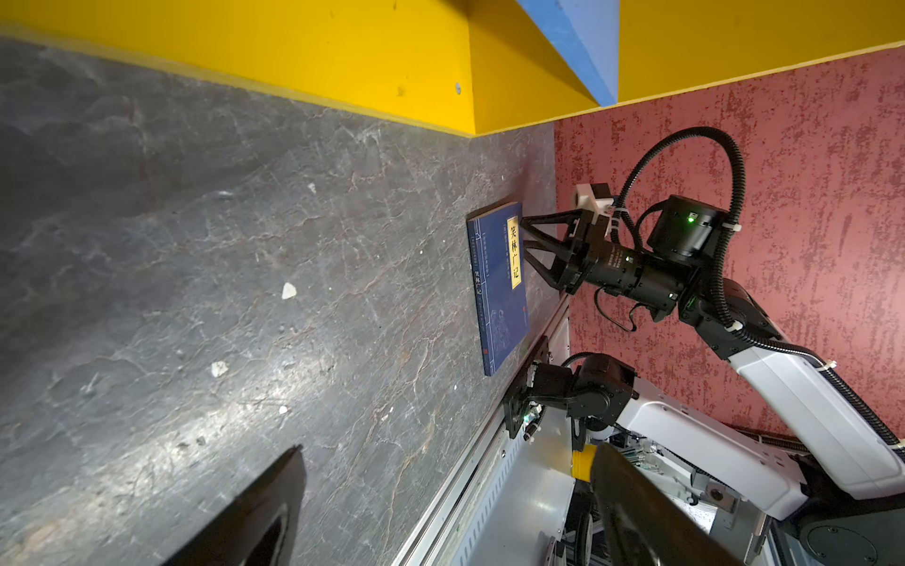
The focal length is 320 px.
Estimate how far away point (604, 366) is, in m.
0.460
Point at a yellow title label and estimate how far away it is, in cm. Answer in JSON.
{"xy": [514, 220], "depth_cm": 44.2}
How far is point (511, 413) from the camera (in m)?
0.464
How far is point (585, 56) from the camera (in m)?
0.162
